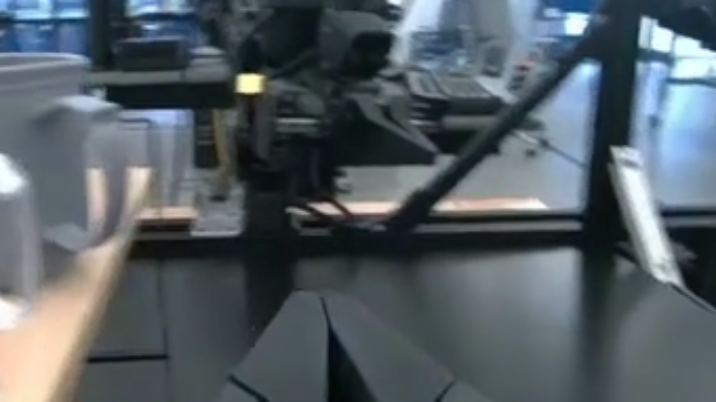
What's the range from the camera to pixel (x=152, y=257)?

27.5 inches.

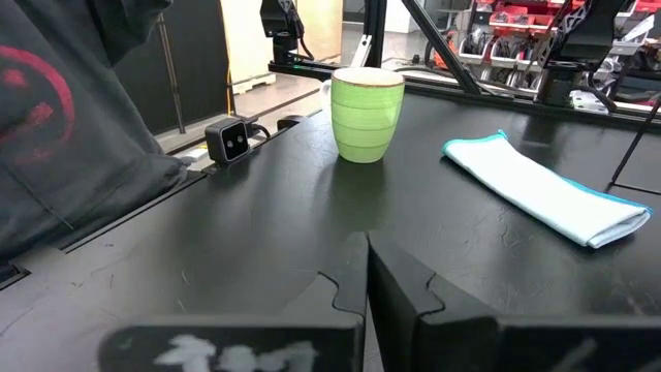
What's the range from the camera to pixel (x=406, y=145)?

19.4 inches.

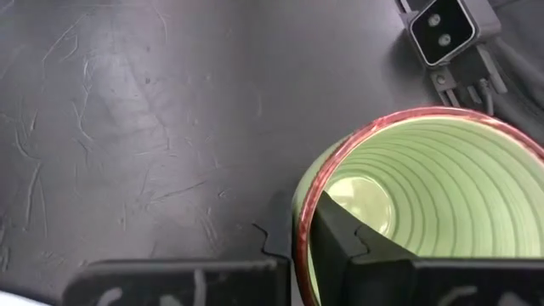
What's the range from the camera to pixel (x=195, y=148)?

7.4 inches.

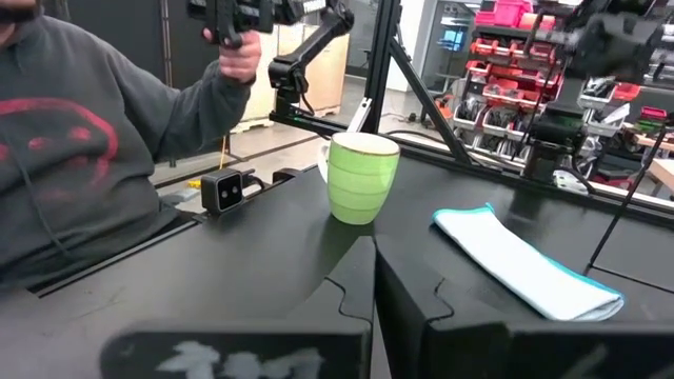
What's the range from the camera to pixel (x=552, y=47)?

17.7 inches.

